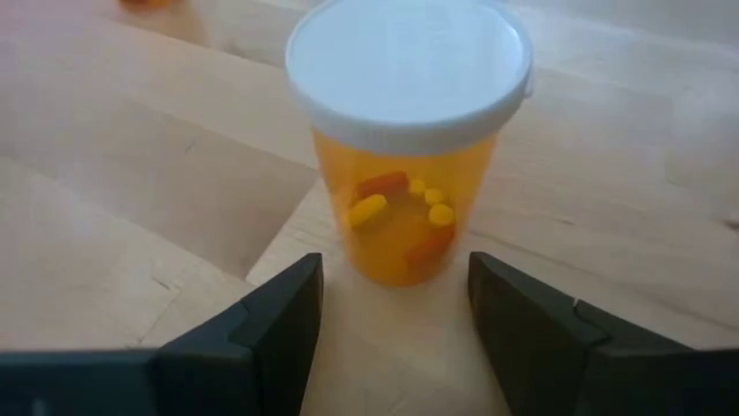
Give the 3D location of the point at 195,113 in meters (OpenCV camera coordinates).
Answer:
(-0.080, -0.044, 0.172)

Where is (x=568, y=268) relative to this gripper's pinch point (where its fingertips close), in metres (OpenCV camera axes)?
(0.048, -0.001, 0.000)

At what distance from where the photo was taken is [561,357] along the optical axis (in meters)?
0.067

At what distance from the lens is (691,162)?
0.416 ft

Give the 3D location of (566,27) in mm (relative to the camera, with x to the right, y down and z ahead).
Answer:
(97, -89, 182)

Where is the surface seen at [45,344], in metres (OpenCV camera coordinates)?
(-0.099, 0.042, 0.113)

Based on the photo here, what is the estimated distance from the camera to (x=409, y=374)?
0.319 feet

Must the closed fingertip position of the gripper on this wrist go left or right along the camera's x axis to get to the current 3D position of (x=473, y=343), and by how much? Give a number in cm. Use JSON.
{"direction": "right", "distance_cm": 1.8}

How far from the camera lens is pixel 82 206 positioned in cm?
14.6

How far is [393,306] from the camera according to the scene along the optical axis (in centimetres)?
10.9

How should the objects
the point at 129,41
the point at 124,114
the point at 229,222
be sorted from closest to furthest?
the point at 229,222
the point at 124,114
the point at 129,41

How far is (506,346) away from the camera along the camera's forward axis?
0.284 ft

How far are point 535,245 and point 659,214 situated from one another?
4.2 cm

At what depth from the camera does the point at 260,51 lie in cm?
19.9

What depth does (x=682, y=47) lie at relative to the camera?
0.534 ft

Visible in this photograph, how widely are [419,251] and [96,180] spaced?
141 mm

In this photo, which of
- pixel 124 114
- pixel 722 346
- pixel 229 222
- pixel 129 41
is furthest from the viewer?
pixel 129 41

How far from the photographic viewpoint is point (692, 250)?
0.109m

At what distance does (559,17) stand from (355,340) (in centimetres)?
18.6

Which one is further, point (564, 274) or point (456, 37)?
point (564, 274)

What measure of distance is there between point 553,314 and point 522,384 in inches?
0.87

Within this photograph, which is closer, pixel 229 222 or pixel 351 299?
pixel 351 299

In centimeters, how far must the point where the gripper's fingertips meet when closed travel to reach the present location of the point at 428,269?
0.7

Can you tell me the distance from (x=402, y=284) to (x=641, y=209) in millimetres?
81

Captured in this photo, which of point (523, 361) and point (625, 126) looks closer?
point (523, 361)

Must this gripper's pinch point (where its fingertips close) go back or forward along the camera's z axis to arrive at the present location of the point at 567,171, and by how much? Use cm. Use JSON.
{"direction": "forward", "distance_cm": 2.1}
